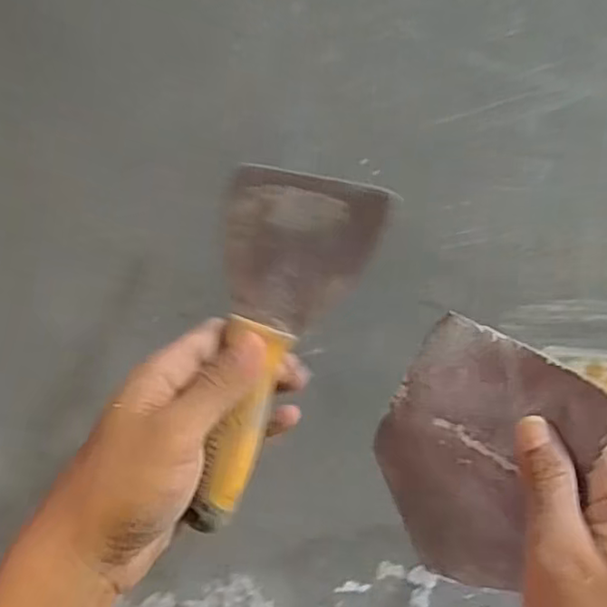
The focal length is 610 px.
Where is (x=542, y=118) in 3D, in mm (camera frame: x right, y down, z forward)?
(129, -100, 329)

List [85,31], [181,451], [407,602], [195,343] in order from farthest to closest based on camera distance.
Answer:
1. [407,602]
2. [85,31]
3. [195,343]
4. [181,451]

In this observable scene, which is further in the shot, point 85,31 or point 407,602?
point 407,602

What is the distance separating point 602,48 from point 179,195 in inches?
9.44

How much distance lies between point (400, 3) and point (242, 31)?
0.083 metres

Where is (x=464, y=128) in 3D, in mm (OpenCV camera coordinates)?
(88, -96, 333)

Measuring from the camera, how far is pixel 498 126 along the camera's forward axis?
0.332 m

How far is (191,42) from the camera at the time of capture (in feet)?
1.074

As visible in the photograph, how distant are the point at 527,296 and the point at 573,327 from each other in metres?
0.035

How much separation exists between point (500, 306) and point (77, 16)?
289mm

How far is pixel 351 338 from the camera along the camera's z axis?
0.375 m

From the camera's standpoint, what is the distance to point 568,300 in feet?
1.187

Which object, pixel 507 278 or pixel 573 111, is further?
pixel 507 278

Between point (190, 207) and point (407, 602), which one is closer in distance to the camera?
point (190, 207)

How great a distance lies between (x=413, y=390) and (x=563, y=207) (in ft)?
0.454

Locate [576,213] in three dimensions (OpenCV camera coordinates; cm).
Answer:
(15.5, -5.1, 34.6)

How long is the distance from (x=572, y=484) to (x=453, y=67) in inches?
8.47

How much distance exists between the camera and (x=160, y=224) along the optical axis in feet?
1.175

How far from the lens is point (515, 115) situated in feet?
1.083

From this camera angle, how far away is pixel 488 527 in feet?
0.989

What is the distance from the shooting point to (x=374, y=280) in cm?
36.2

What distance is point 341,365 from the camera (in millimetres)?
381

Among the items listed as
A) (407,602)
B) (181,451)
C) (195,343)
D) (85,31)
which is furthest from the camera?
(407,602)
